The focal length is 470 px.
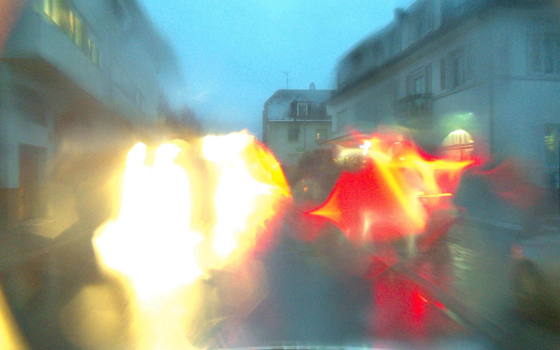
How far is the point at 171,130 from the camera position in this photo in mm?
45059

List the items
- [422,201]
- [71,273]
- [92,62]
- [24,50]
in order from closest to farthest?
[422,201] → [24,50] → [92,62] → [71,273]

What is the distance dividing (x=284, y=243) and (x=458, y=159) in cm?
1493

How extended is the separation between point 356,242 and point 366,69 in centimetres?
2396

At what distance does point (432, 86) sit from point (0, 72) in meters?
18.2

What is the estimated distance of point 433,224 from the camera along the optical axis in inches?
386

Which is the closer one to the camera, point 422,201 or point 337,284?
point 337,284

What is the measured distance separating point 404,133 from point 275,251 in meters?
18.8

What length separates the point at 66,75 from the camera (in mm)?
14354

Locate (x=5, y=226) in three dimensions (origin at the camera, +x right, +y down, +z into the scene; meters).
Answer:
(-7.25, 1.34, 12.24)

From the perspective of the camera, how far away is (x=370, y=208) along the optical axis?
10030 mm

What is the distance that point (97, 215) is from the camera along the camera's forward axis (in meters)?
16.2

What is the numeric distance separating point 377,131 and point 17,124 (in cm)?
2167

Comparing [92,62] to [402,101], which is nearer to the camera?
[92,62]

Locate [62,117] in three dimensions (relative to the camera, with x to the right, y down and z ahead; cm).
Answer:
(-901, -211, 1912)

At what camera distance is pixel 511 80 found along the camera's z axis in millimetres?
18051

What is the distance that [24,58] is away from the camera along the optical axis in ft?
40.2

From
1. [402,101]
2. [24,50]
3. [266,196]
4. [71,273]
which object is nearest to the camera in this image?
[24,50]

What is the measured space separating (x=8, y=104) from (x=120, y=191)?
16.0 m

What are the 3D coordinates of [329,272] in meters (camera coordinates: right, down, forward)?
(0.69, 1.46, 7.19)

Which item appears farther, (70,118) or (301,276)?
(70,118)

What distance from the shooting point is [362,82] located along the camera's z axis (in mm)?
32195

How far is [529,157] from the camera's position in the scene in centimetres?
1815
